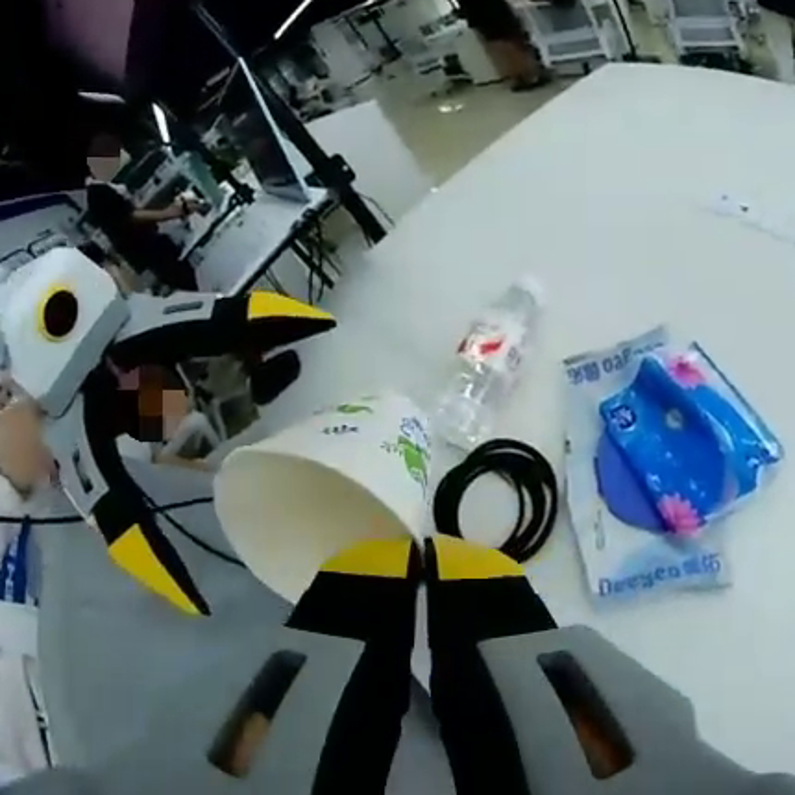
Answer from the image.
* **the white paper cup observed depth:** 11.7 cm
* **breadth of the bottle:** 5.9 cm
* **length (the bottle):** 17.7 cm
